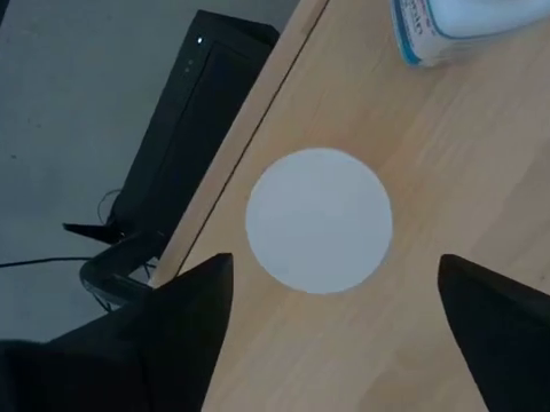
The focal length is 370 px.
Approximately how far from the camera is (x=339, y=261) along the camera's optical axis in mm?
107

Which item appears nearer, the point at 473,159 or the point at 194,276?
the point at 194,276

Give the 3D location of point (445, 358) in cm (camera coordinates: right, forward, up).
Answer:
(8.5, 17.8, -7.7)

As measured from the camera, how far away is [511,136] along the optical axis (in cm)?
15.3

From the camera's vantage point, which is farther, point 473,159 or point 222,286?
point 473,159

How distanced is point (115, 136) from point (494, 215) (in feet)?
4.051

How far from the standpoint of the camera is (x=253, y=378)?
0.642 ft

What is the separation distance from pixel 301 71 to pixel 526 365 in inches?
5.34

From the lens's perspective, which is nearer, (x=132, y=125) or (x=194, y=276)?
(x=194, y=276)

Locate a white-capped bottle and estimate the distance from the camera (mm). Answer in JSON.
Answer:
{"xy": [473, 16], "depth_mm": 95}

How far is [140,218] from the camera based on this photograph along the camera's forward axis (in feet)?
2.416

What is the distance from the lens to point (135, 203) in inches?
28.94

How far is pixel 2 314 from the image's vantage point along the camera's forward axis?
1414 millimetres

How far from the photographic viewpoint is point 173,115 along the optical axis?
68.8 cm

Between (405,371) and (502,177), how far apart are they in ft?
0.350

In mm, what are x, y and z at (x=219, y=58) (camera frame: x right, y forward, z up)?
(-94, 654, 255)

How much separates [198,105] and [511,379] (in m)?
0.666

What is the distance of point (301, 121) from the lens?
6.53 inches
